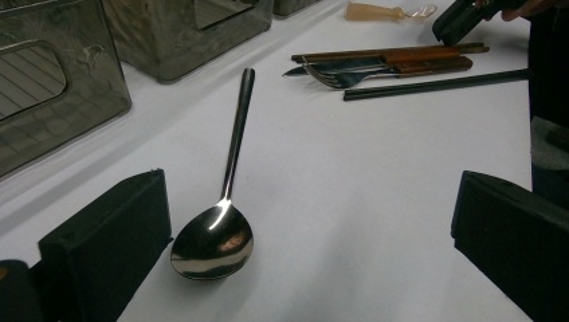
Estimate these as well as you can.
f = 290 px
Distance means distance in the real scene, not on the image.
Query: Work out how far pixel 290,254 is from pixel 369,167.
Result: about 85 millimeters
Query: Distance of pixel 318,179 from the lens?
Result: about 185 millimeters
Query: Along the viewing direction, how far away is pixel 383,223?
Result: about 170 millimeters
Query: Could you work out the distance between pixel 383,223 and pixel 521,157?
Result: about 145 millimeters
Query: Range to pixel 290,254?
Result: about 150 millimeters
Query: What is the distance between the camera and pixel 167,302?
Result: about 128 millimeters
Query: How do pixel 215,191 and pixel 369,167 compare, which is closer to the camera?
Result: pixel 215,191
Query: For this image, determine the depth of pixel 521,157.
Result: about 226 millimeters
